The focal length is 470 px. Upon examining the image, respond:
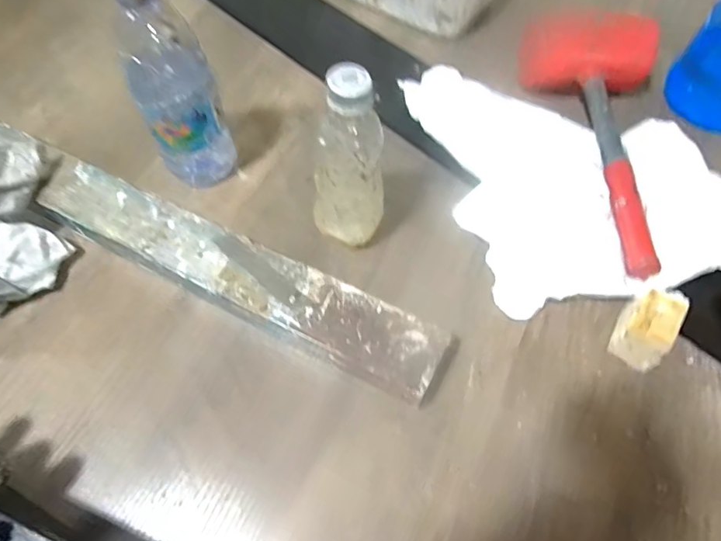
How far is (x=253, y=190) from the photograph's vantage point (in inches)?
18.69

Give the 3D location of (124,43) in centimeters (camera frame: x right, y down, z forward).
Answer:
(-17.9, -17.3, 35.6)

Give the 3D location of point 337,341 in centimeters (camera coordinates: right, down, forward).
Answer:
(-1.7, 5.4, 36.1)

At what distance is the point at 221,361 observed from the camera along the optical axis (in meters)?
0.389

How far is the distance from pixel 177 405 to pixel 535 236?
1.123 ft

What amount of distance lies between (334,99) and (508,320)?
0.235 meters

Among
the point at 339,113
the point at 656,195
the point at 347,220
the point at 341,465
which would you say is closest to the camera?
the point at 339,113

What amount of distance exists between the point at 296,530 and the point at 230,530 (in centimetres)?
4.7

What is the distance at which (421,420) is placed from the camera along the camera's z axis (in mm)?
365

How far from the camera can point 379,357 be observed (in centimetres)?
35.6

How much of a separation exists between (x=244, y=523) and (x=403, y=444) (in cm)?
12.6

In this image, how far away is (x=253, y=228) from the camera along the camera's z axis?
1.494ft

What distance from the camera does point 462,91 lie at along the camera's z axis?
0.499 meters

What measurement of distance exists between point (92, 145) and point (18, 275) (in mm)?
185

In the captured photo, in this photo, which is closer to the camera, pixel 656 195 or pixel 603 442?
pixel 603 442

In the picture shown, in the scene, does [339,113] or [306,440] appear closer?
[339,113]

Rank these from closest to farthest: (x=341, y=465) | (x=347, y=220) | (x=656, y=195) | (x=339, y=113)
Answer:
(x=339, y=113)
(x=341, y=465)
(x=347, y=220)
(x=656, y=195)

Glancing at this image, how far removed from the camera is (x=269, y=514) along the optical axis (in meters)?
0.337

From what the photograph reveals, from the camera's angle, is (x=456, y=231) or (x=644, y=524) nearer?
(x=644, y=524)

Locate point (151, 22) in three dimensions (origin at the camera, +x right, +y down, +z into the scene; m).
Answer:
(-0.150, -0.178, 0.337)

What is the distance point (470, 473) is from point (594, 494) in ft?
0.299

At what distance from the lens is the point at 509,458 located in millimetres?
357

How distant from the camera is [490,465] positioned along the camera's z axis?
35.3 centimetres
